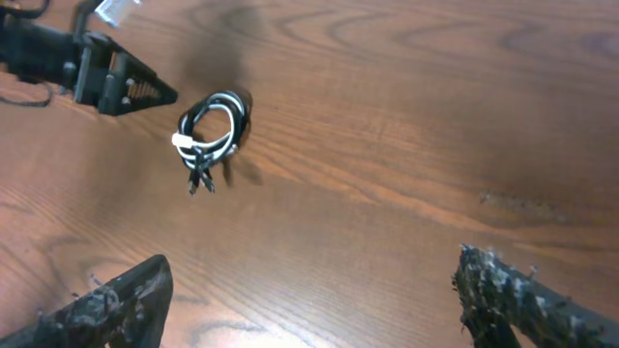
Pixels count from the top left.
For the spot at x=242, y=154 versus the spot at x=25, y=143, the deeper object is the spot at x=25, y=143.
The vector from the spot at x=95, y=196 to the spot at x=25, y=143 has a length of nine inches.
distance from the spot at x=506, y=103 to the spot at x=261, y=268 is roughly fourteen inches
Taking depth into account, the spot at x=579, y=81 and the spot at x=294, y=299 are sixteen inches apart.
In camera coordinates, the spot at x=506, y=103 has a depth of fifteen inches.
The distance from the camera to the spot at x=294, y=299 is fourteen inches.
